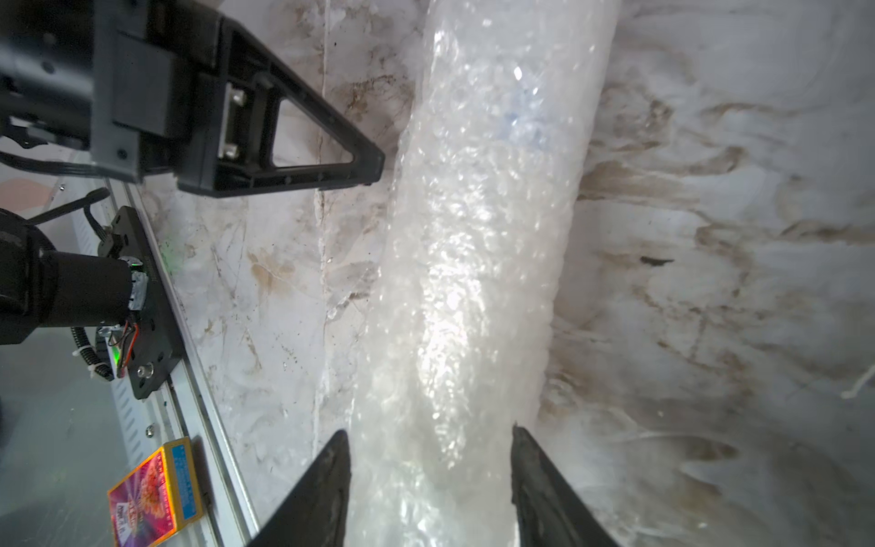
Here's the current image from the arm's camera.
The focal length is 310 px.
<question>To center the bubble wrap @ (496, 137) on the gripper's axis, what sideways and vertical motion is required?
a) 25 mm left, then 78 mm down
b) 25 mm right, then 78 mm down
c) 25 mm right, then 78 mm up
d) 25 mm left, then 78 mm up</question>
<answer>c)</answer>
<question>30 mm forward along the gripper axis — would that still leave it short of the bubble wrap @ (496, 137)?
a) No
b) Yes</question>
<answer>b)</answer>
